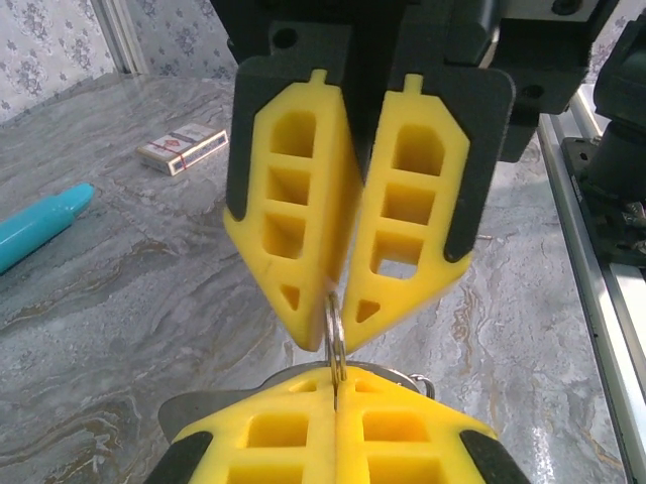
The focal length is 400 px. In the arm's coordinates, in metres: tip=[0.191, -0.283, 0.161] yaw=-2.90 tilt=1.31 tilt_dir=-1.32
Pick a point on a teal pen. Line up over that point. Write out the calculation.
Teal pen: at (40, 224)
Spot straight below the gripper: below the picture
Error right in the picture ≈ -0.264 m
Error up in the picture ≈ 0.224 m
Picture right, in the arm's axes = (cos(yaw), sin(yaw)) = (cos(-2.90), sin(-2.90)) = (-0.971, -0.239)
Picture up, in the arm's axes = (-sin(yaw), cos(yaw)) = (0.239, -0.971)
Move = error right * picture right + error up * picture up = -0.264 * (-0.971, -0.239) + 0.224 * (0.239, -0.971) = (0.310, -0.154) m
Goal = tip + move = (0.191, -0.283) + (0.310, -0.154) = (0.501, -0.437) m
Length of the move = sqrt(0.310^2 + (-0.154)^2) = 0.346 m
Lined up before moving (within 0.02 m)? 0.346 >= 0.02, so no
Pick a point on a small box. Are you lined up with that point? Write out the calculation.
Small box: at (182, 147)
Spot straight below the gripper: below the picture
Error right in the picture ≈ -0.176 m
Error up in the picture ≈ 0.360 m
Picture right, in the arm's axes = (cos(yaw), sin(yaw)) = (cos(-2.90), sin(-2.90)) = (-0.971, -0.239)
Picture up, in the arm's axes = (-sin(yaw), cos(yaw)) = (0.239, -0.971)
Move = error right * picture right + error up * picture up = -0.176 * (-0.971, -0.239) + 0.360 * (0.239, -0.971) = (0.257, -0.307) m
Goal = tip + move = (0.191, -0.283) + (0.257, -0.307) = (0.448, -0.590) m
Length of the move = sqrt(0.257^2 + (-0.307)^2) = 0.400 m
Lined up (within 0.02 m)? 0.400 >= 0.02, so no
